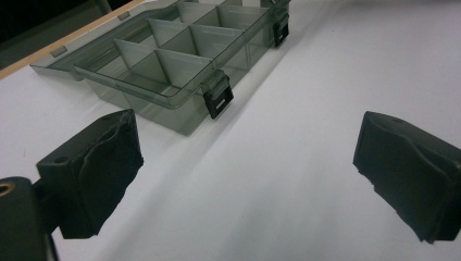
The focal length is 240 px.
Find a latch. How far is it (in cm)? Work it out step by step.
Location: (217, 95)
Edge pixels: (213, 74), (221, 110)
Size in the image = √((221 − 213)² + (110 − 74)²) = 37 px
Real size ≈ 3.0 cm
Distance from the camera = focal length × real size ÷ size in the image = 240 × 3.0 ÷ 37 = 19.5 cm
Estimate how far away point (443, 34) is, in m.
0.231
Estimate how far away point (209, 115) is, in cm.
20.0
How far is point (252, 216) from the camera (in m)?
0.136
